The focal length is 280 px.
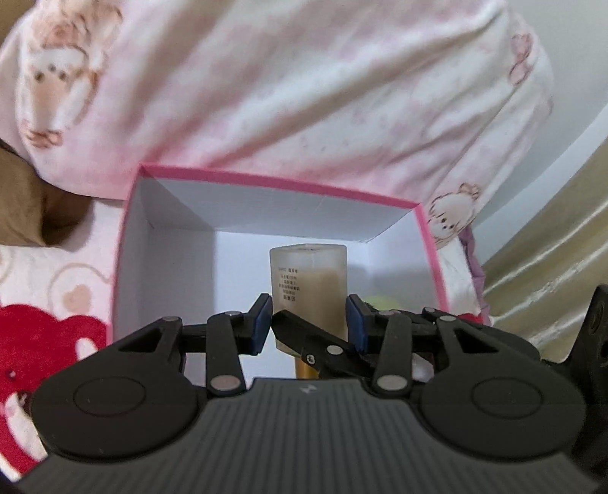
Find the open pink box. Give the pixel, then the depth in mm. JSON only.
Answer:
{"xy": [280, 183], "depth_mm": 237}

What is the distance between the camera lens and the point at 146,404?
46 millimetres

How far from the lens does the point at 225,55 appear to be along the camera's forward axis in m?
0.175

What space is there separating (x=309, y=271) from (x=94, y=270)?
0.236 metres

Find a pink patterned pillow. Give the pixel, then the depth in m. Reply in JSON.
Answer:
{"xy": [304, 95], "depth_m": 0.217}

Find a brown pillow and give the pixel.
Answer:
(22, 212)

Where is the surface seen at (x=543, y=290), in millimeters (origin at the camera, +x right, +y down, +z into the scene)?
(604, 138, 536)

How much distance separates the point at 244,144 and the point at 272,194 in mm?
52

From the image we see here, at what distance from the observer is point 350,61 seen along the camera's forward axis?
203 millimetres

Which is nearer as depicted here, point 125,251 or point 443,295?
point 125,251

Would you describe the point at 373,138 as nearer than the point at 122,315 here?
No

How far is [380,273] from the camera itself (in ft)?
1.149

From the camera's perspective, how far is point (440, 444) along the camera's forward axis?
0.038 meters

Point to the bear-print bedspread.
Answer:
(45,288)

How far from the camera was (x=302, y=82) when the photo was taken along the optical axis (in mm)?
209

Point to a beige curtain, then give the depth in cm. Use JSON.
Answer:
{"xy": [551, 247], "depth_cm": 48.6}

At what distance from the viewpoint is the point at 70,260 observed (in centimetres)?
22.0

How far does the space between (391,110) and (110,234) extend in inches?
12.45

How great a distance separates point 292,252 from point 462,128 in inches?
9.55

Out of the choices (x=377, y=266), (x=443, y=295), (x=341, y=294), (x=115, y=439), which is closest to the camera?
(x=115, y=439)

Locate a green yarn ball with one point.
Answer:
(380, 301)

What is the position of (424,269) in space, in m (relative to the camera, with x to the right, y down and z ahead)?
(0.122, 0.034, 0.281)

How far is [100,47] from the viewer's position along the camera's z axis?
12.7 centimetres
